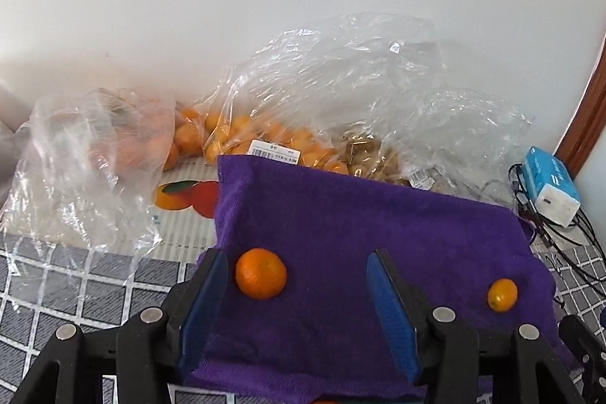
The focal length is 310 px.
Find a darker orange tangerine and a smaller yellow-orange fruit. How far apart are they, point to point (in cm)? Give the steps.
Darker orange tangerine: pixel (261, 272), depth ≈ 21.9 cm
Smaller yellow-orange fruit: pixel (502, 295), depth ≈ 23.5 cm
Gap across the image ≈ 23.2 cm
Depth gap = 23.5 - 21.9 = 1.6 cm
Total distance = √(gap across the image² + depth gap²) = √(23.2² + 1.6²) = 23.3 cm
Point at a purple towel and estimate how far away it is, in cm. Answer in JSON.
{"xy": [352, 255], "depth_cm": 28.1}
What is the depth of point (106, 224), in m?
0.23
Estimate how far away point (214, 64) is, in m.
0.37
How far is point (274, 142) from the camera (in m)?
0.34
